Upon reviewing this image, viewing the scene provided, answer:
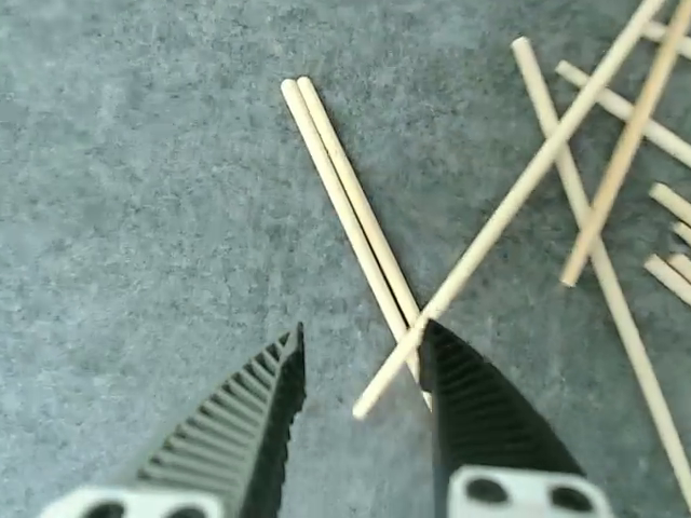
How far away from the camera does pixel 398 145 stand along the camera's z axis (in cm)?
17.3

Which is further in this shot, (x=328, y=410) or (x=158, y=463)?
(x=328, y=410)

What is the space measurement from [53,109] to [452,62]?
14.2cm

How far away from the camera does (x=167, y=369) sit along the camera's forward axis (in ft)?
0.611

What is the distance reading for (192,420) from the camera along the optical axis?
9.4 centimetres

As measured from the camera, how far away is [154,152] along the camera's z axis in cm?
17.4

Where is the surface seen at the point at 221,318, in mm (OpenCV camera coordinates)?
(-46, 22, 183)

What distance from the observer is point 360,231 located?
6.83 inches

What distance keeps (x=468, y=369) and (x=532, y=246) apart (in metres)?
0.087

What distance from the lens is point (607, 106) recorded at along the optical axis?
168 mm

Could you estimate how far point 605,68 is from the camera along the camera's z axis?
163 mm

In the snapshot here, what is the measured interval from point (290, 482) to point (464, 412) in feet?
0.402

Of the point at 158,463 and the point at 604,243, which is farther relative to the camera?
the point at 604,243

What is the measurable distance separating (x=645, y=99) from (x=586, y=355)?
0.092 m

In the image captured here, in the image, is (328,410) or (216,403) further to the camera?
(328,410)

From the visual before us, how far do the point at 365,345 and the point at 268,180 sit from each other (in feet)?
0.232

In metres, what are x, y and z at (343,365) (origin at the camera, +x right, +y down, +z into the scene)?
(0.000, 0.040, 0.184)

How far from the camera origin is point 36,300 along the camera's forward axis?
0.603 feet

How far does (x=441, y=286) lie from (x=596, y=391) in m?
0.072

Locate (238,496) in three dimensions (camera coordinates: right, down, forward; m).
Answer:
(-0.016, 0.036, 0.075)

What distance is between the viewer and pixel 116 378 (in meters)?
0.187
